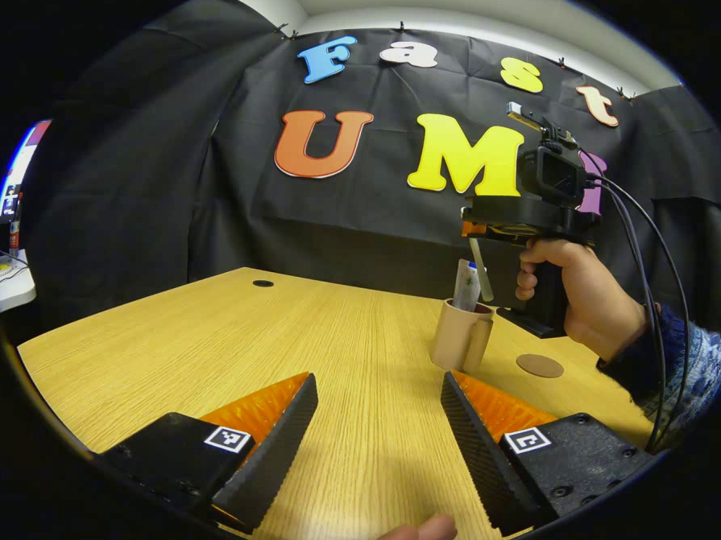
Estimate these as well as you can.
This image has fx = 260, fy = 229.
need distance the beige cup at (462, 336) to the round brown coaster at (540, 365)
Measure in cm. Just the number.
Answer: 17.0
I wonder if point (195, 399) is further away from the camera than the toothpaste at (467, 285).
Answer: no
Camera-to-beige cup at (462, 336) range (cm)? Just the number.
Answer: 29.4
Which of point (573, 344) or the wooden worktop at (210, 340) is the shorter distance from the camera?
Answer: wooden worktop at (210, 340)
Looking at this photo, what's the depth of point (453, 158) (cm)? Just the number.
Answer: 62.5
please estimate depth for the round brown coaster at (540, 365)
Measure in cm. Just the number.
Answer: 30.5
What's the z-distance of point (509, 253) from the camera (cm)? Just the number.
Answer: 63.0
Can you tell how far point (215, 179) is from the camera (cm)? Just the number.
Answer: 68.6
